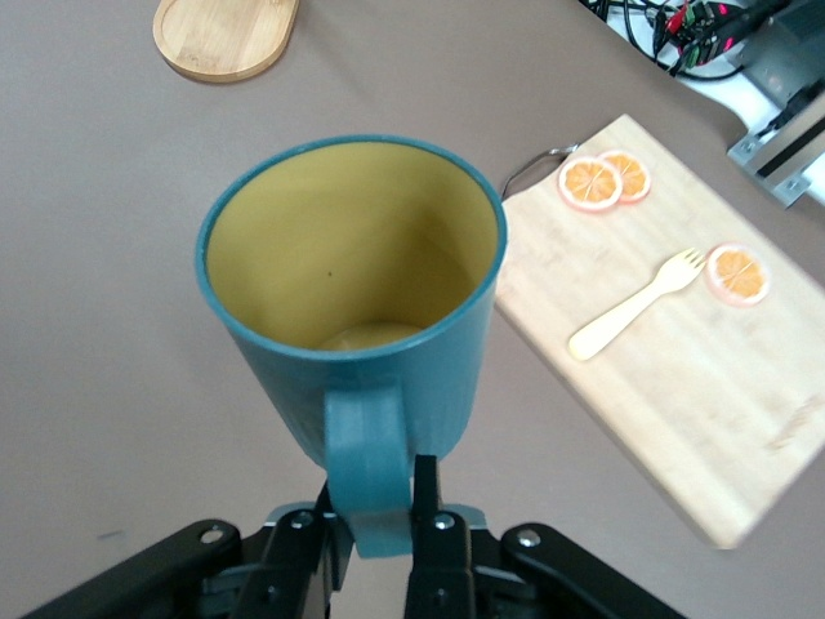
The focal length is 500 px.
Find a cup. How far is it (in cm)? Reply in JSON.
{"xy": [348, 261], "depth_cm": 19.1}
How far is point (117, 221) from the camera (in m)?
0.453
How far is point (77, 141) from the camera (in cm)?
47.6
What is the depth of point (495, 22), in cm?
55.4
